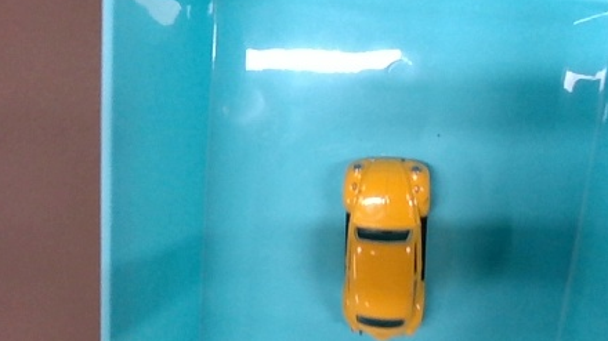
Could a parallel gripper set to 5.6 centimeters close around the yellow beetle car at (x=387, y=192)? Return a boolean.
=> true
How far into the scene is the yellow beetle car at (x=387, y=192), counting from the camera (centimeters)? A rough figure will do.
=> 29 centimeters
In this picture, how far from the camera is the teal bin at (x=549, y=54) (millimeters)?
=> 286 millimeters
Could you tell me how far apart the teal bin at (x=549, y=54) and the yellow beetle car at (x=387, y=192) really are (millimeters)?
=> 114 millimeters
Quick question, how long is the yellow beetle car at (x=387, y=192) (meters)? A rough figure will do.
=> 0.10 meters
